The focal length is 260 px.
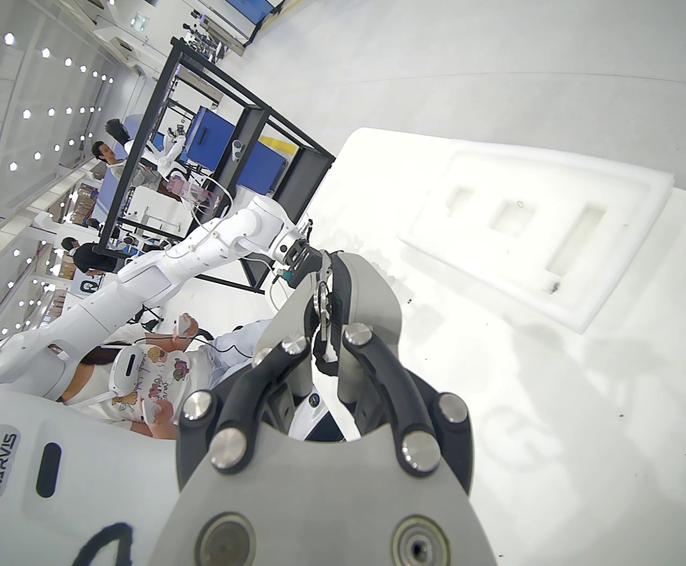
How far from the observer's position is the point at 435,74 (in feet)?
4.578

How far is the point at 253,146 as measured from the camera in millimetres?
993

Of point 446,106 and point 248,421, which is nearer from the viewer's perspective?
point 248,421

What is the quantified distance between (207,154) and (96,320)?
1.701m

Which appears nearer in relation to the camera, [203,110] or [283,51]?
[203,110]

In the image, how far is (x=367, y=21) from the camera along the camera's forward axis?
81.34 inches

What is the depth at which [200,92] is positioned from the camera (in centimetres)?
399.8

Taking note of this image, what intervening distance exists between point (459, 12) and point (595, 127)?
1.217 metres

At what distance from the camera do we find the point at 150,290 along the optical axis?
55.4 cm

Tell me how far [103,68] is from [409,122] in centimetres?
654.6

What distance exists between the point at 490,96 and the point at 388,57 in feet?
3.220

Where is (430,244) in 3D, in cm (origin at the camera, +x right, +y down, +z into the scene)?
(16.1, -4.6, 43.2)

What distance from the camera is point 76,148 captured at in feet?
15.319

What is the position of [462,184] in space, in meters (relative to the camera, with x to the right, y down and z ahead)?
(0.215, -0.146, 0.425)

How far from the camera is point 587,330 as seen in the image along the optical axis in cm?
29.2

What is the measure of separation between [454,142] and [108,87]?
23.430 ft

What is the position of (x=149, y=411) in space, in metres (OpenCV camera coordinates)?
(-0.578, 0.438, 0.764)

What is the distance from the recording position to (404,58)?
161.5 centimetres

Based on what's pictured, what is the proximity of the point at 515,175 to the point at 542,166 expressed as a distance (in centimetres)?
3.4

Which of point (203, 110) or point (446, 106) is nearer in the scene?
point (446, 106)

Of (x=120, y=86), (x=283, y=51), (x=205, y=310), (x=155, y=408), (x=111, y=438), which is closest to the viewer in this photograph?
(x=111, y=438)

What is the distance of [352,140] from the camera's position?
2.364 feet

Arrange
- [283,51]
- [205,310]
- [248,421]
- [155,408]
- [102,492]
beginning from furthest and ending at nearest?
[283,51], [205,310], [155,408], [102,492], [248,421]
